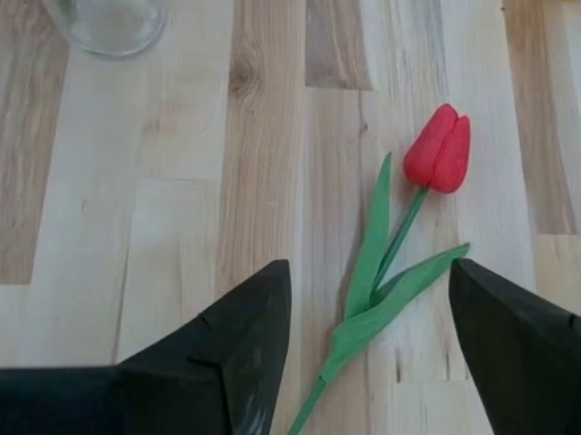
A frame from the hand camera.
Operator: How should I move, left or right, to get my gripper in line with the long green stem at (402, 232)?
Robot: right
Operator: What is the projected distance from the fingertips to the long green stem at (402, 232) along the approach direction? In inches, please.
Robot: I'd say 4.6in.
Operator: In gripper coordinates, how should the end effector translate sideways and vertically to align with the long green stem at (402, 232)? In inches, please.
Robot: It's 1.1in right and 1.5in down in the gripper's frame.
